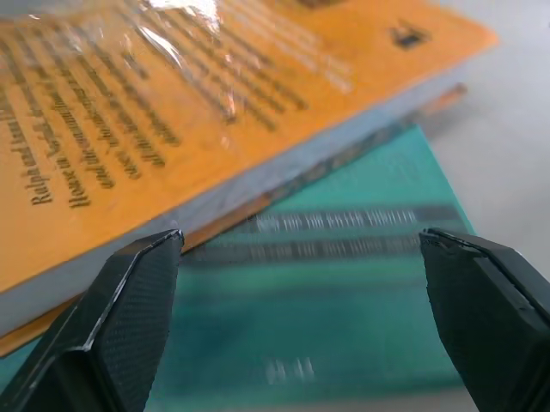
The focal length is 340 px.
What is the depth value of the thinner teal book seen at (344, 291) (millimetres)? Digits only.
108

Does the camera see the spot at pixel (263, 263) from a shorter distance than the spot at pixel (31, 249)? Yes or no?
no

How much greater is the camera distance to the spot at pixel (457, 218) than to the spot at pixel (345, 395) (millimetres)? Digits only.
39

